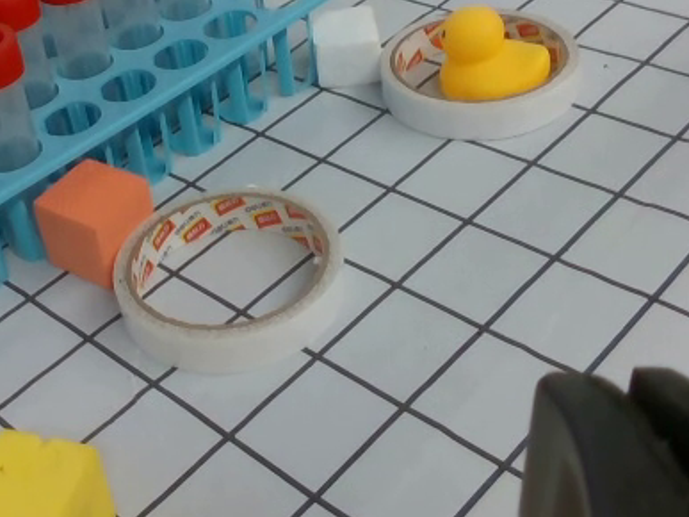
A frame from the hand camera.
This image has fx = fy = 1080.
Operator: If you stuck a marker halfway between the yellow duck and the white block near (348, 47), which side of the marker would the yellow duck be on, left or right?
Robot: right
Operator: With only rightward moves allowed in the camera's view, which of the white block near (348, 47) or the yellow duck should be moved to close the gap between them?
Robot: the white block
